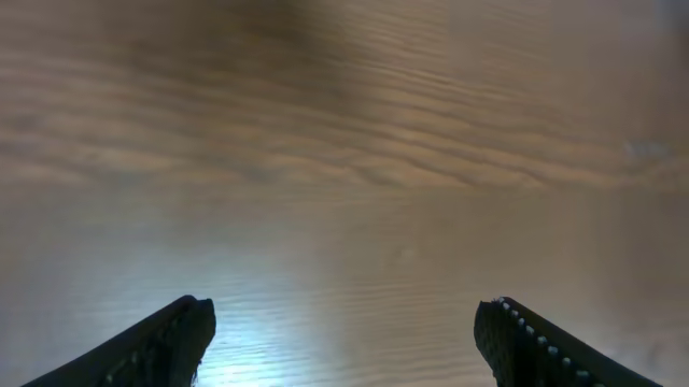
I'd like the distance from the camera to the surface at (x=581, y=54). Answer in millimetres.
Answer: ~346 millimetres
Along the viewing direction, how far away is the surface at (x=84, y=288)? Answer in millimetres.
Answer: ~200 millimetres
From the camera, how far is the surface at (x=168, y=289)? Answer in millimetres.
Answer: ~216 millimetres
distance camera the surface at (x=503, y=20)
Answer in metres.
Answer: ~0.308 metres
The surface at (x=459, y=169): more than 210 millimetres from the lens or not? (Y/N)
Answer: Y
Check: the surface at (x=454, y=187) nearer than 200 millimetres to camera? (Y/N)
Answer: N
